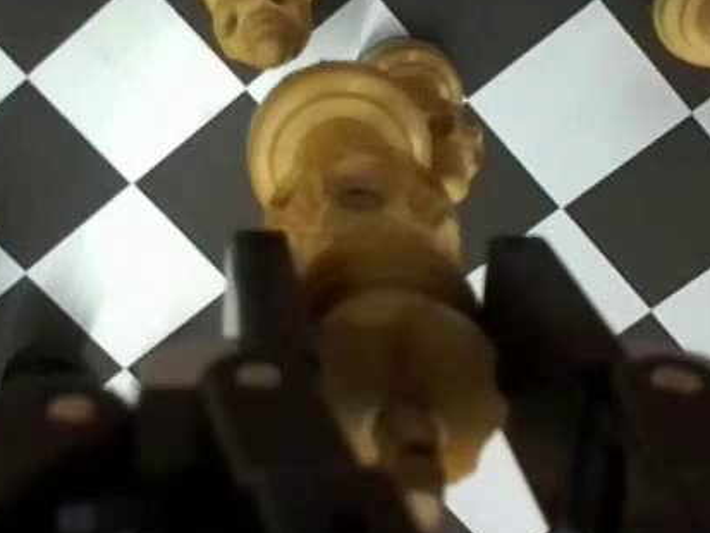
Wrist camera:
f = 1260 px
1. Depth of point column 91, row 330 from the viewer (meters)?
about 0.344 m
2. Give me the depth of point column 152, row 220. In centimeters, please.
about 33.1 cm
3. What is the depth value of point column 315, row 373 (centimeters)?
about 13.3 cm
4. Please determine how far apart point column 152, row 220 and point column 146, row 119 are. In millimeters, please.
about 28 mm
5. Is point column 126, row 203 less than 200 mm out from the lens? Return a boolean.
false
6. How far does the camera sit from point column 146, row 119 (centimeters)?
about 31.9 cm
